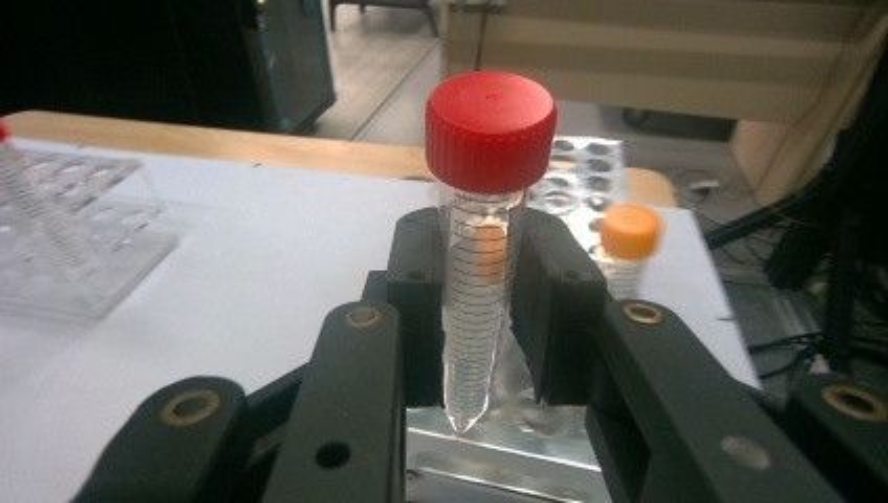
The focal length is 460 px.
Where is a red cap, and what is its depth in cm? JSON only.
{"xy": [478, 168], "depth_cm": 6.5}
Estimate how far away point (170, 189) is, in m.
0.41
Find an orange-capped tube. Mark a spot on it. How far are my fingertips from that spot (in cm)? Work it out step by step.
Where the fingertips would meet: pixel (479, 278), depth ≈ 11.2 cm
Orange-capped tube: pixel (631, 227), depth ≈ 15.6 cm
Ahead = object depth - fingertip depth = 15.6 - 11.2 = 4.4 cm
Right of the fingertips ≈ 5.6 cm
Down from the fingertips ≈ -1.5 cm
Distance = √(ahead² + right² + down²) = √(4.4² + 5.6² + (-1.5)²) = 7.3 cm
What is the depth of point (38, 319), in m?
0.29
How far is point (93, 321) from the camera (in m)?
0.29
